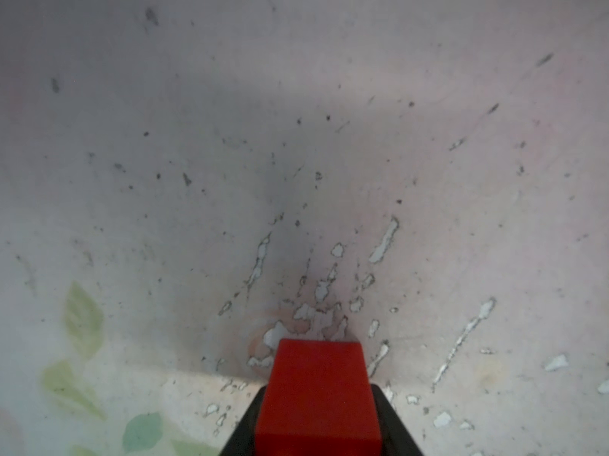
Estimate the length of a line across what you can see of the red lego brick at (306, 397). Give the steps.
Real span: about 3.2 cm
Edges: (264, 397), (373, 397)
Span in the image = 373 - 264 = 109 px
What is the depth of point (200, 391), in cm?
10.7
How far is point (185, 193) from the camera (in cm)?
8.7
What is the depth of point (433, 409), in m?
0.105
